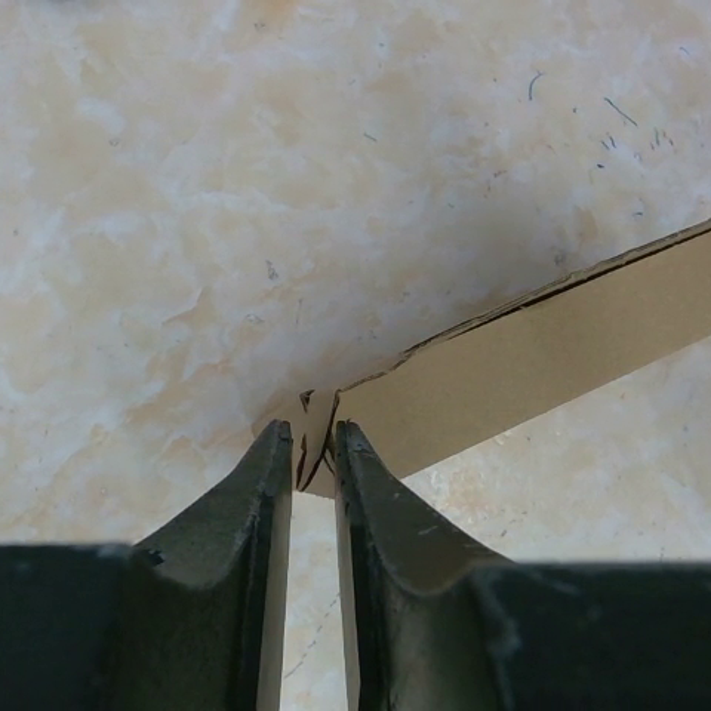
The lateral move that lines the hand up with the box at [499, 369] is 5 centimetres right.
The along-axis distance from the fingertips to the box works out to 3 centimetres.
